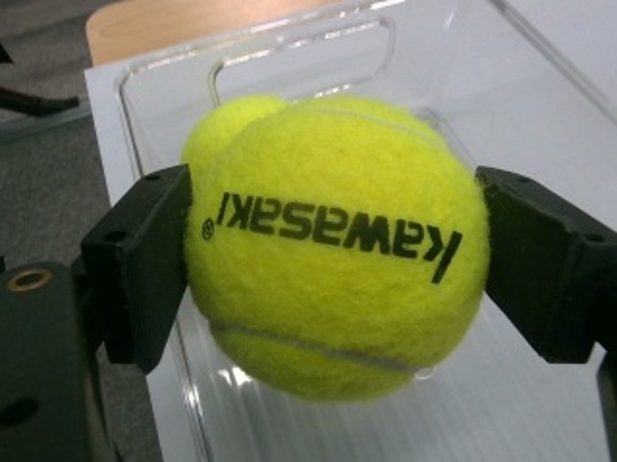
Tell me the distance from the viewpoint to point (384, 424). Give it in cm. 16.2 centimetres
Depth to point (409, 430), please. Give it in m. 0.161 metres
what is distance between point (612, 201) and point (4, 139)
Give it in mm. 1343 millimetres
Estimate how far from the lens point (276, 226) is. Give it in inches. 3.3 inches
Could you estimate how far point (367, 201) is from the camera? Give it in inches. 3.2 inches
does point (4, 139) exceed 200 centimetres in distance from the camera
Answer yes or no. No
